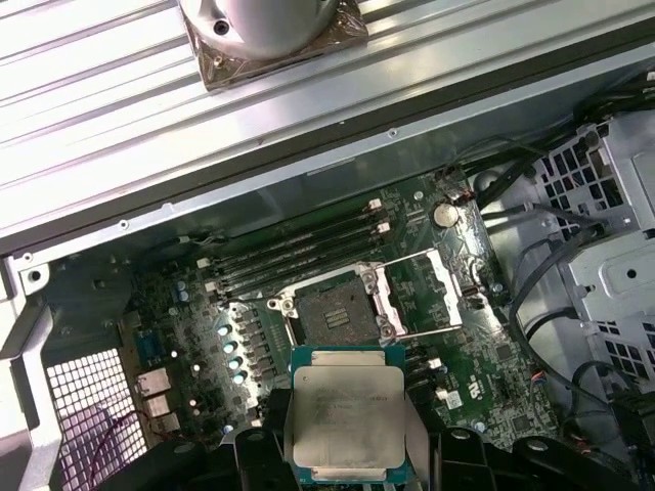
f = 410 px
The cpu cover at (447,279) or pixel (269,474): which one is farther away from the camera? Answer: It's the cpu cover at (447,279).
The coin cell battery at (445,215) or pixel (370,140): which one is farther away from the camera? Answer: It's the coin cell battery at (445,215).
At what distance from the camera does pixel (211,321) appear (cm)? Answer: I'd say 33.8 centimetres.
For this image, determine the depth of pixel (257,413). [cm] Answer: I'd estimate 32.2 centimetres.
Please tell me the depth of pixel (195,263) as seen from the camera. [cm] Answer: I'd say 34.3 centimetres.
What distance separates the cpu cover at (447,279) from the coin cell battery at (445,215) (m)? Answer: My estimate is 0.053 metres.
